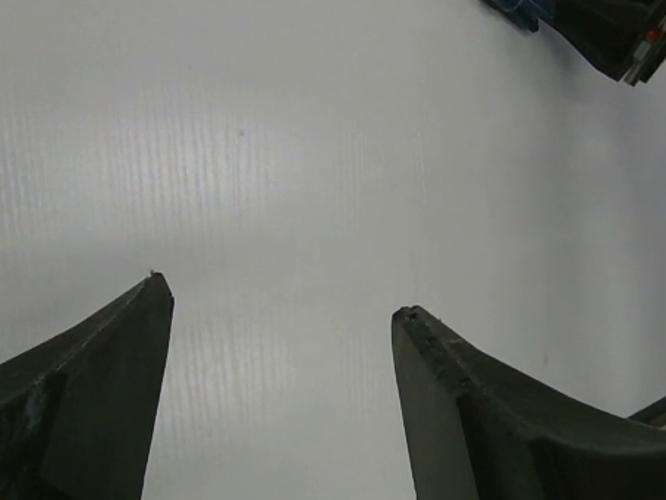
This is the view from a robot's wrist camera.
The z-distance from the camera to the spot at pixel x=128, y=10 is 25.4 cm.
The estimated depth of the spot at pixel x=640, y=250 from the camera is 60.5 cm.
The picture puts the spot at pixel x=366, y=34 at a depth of 35.1 cm.
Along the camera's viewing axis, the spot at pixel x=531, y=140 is 47.0 cm out.
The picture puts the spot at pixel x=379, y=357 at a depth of 35.8 cm.
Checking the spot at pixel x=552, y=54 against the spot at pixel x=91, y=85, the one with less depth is the spot at pixel x=91, y=85.
